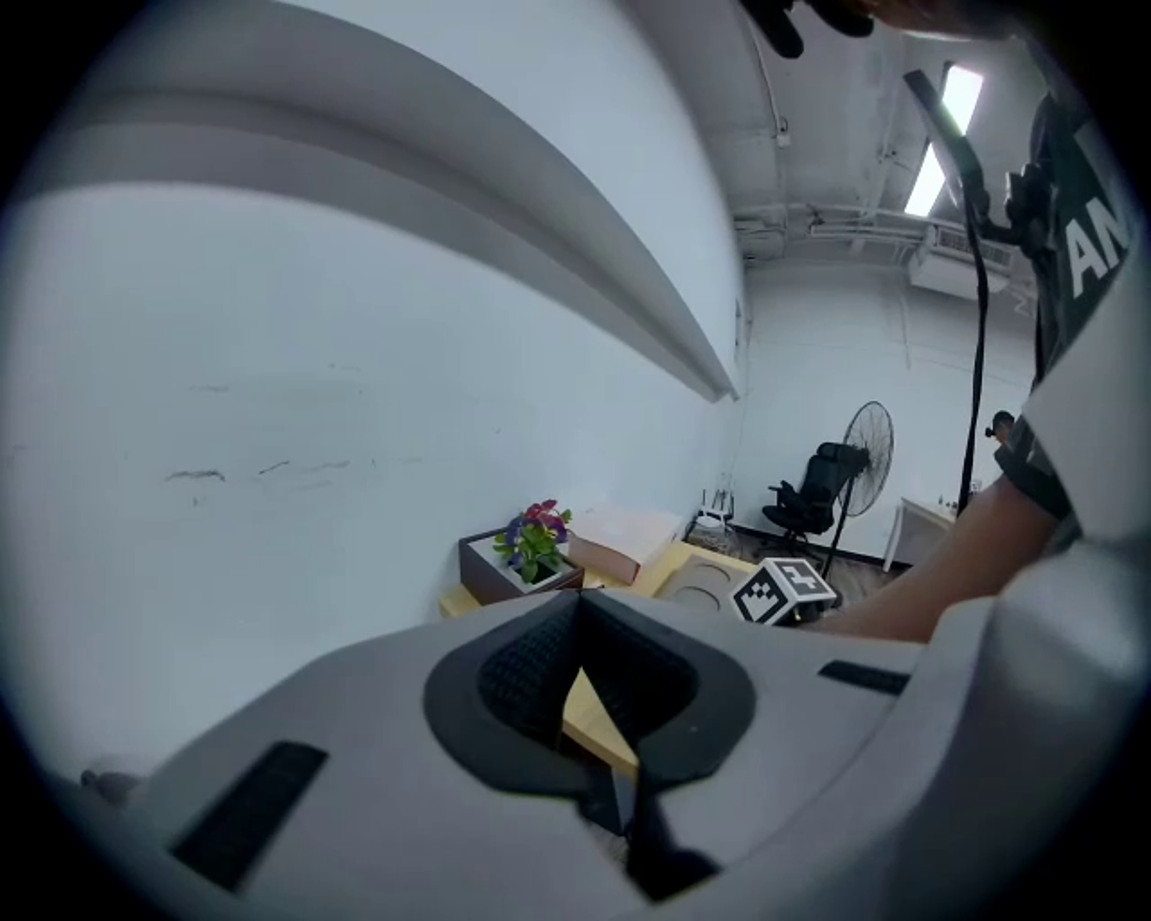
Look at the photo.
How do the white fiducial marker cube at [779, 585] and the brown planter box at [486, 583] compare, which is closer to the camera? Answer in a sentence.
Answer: The nearer to the camera, of the white fiducial marker cube at [779, 585] and the brown planter box at [486, 583], is the white fiducial marker cube.
